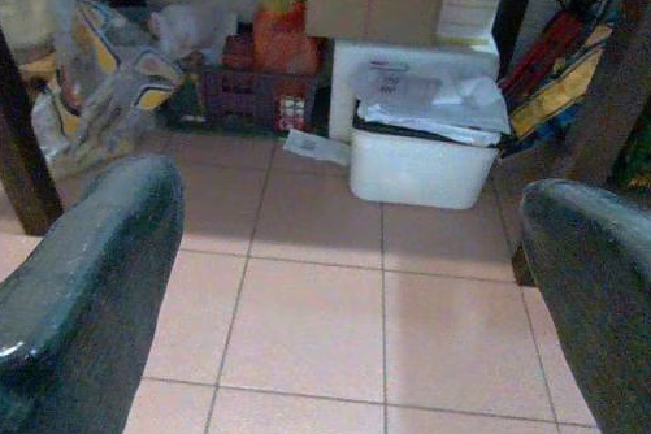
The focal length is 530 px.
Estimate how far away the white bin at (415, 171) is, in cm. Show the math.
True size ≈ 28.9 cm
Endpoints: (351, 163), (485, 180)
Apparent size = √((485 - 351)² + (180 - 163)²) = 135 px
Depth = focal length × true size / apparent size = 530 × 28.9 / 135 = 113.5 cm
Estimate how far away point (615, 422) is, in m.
0.075
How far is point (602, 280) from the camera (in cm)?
7.8
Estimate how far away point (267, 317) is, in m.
0.972
